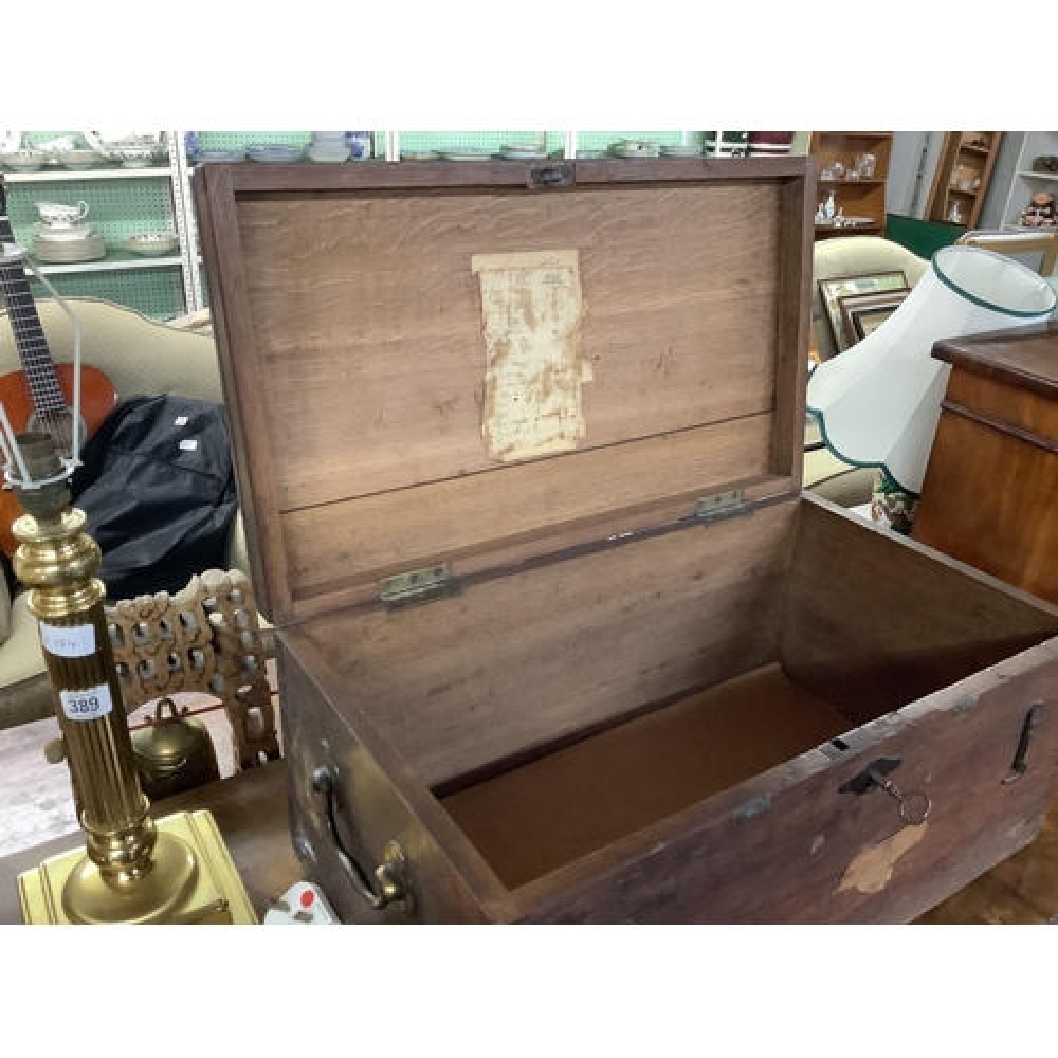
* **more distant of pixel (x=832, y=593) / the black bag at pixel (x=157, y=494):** the black bag at pixel (x=157, y=494)
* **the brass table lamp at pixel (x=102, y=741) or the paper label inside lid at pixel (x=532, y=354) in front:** the brass table lamp
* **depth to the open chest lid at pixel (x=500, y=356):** 1.61 m
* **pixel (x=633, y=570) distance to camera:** 1.81 m
